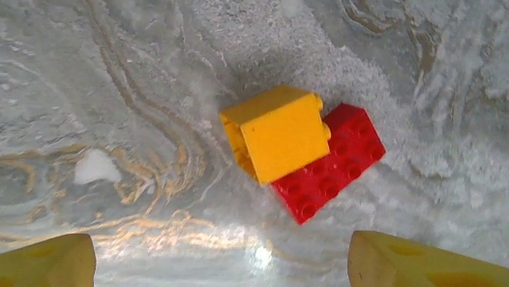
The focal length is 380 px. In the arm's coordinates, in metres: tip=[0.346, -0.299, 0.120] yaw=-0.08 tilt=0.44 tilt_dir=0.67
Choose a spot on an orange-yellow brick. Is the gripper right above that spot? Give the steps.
Orange-yellow brick: pixel (278, 132)
Spot straight below the gripper: (152, 152)
Offset right in the picture ≈ 0.051 m
Offset up in the picture ≈ 0.013 m
Picture right, in the arm's axes = (cos(yaw), sin(yaw)) = (cos(-0.08), sin(-0.08)) = (0.997, -0.080)
Picture up, in the arm's axes = (-sin(yaw), cos(yaw)) = (0.080, 0.997)
Move = offset right × picture right + offset up × picture up = 0.051 × (0.997, -0.080) + 0.013 × (0.080, 0.997) = (0.052, 0.009) m
Target = tip + move = (0.346, -0.299) + (0.052, 0.009) = (0.398, -0.290) m
Length of the move = √(0.052² + 0.009²) = 0.053 m
Lined up (within 0.02 m)? 0.053 ≥ 0.02, so no
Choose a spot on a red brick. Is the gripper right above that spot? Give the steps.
Red brick: pixel (338, 164)
Spot straight below the gripper: (152, 152)
Offset right in the picture ≈ 0.093 m
Offset up in the picture ≈ -0.009 m
Picture right, in the arm's axes = (cos(yaw), sin(yaw)) = (cos(-0.08), sin(-0.08)) = (0.997, -0.080)
Picture up, in the arm's axes = (-sin(yaw), cos(yaw)) = (0.080, 0.997)
Move = offset right × picture right + offset up × picture up = 0.093 × (0.997, -0.080) + (-0.009) × (0.080, 0.997) = (0.092, -0.016) m
Target = tip + move = (0.346, -0.299) + (0.092, -0.016) = (0.438, -0.315) m
Length of the move = √(0.092² + (-0.016)²) = 0.093 m
Lined up (within 0.02 m)? 0.093 ≥ 0.02, so no
